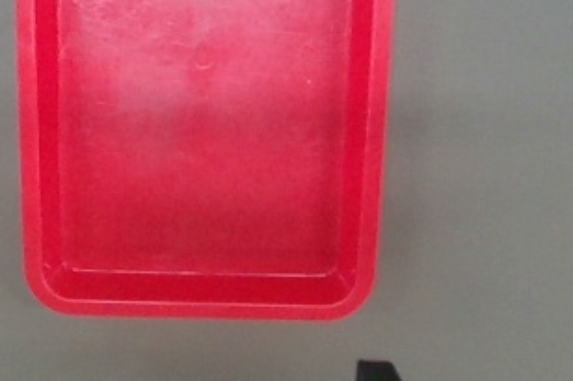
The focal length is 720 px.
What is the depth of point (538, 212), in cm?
55.2
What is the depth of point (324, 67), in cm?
53.5
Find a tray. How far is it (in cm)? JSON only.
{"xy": [203, 4], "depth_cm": 52.9}
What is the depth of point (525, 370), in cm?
57.7
